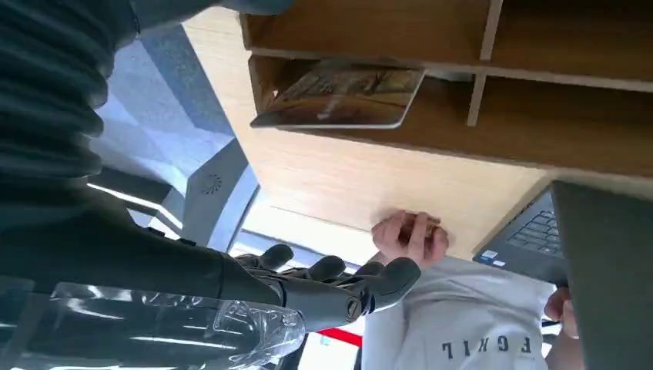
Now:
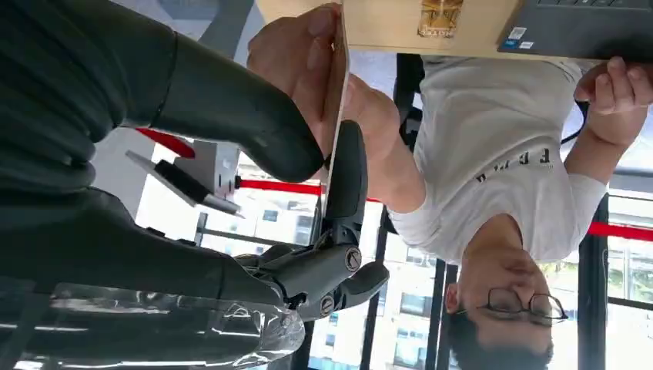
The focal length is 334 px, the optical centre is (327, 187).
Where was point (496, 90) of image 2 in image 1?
[475, 274]
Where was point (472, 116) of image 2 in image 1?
[451, 295]
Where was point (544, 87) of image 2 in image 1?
[521, 280]
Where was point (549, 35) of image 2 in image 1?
[518, 262]
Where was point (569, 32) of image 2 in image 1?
[536, 265]
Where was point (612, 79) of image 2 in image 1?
[579, 312]
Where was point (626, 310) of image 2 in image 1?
out of view
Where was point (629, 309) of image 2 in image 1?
out of view
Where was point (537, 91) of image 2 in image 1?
[514, 282]
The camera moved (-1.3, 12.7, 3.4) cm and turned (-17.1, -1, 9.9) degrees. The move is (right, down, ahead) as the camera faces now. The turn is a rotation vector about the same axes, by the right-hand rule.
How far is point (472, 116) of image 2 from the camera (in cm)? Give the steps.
Match in image 1: (451, 295)
Lens distortion: small
With the camera's turn undone = (451, 295) rotated by (17.1, 1, -9.9) degrees = (460, 170)
Parallax in y = 170 − 116 = 54 px
Pixels from centre = 170 − 187 = -17 px
Depth = (focal length × move down − pixels from centre × move ahead) / parallax = (334 × 12.7 − (-17) × 3.4) / 54 = (4241.8 − (-57.8)) / 54 = 4299.6 / 54 = 79.6 cm
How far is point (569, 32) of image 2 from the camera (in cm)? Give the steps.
Match in image 1: (536, 265)
Lens distortion: small
With the camera's turn undone = (536, 265) rotated by (17.1, 1, -9.9) degrees = (544, 127)
Parallax in y = 127 − 32 = 95 px
Pixels from centre = 127 − 187 = -60 px
Depth = (focal length × move down − pixels from centre × move ahead) / parallax = (334 × 12.7 − (-60) × 3.4) / 95 = (4241.8 − (-204)) / 95 = 4445.8 / 95 = 46.8 cm
